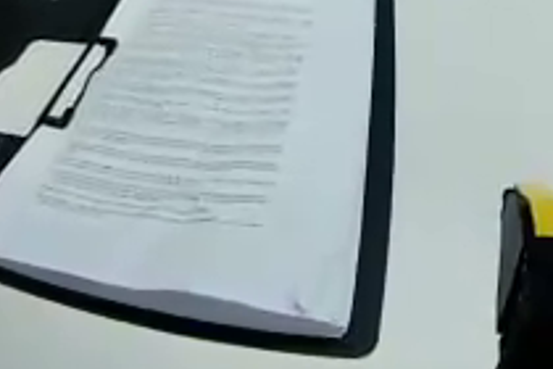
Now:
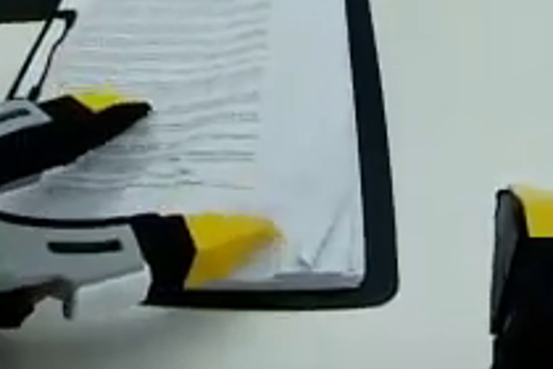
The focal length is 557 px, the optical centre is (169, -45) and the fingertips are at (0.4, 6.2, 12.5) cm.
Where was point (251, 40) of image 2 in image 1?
[280, 91]
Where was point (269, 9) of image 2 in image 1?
[301, 62]
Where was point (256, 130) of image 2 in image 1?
[274, 179]
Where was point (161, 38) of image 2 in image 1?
[196, 77]
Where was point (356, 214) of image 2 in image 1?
[351, 271]
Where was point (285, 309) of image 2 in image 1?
[277, 350]
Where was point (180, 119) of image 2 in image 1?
[204, 159]
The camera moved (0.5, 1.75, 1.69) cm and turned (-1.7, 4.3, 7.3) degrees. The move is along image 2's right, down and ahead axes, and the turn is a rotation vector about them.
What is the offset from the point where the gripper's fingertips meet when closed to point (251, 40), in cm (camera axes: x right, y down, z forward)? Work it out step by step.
Match in image 1: (280, 91)
Lens distortion: too large to triangulate
Depth ≈ 33.3 cm
Right of the camera ≈ 5.0 cm
Down from the camera ≈ 5.2 cm
From the fingertips = (right, down, depth) - fingertips = (5.0, 5.2, 33.3) - (0.4, 6.2, 12.5) = (4.6, -1.0, 20.8) cm
Would closing now pinch that exact spot? no
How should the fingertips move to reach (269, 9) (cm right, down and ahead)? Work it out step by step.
Match in image 1: (301, 62)
Lens distortion: too large to triangulate
Depth ≈ 35.5 cm
Right of the camera = (x - centre x) * depth / focal length = (269 - 169) * 35.5 / 557 = 6.4 cm
Down from the camera = (y - centre y) * depth / focal length = (9 - (-45)) * 35.5 / 557 = 3.4 cm
From the fingertips = (right, down, depth) - fingertips = (6.4, 3.4, 35.5) - (0.4, 6.2, 12.5) = (6.0, -2.8, 23.0) cm
Would closing now pinch that exact spot? no
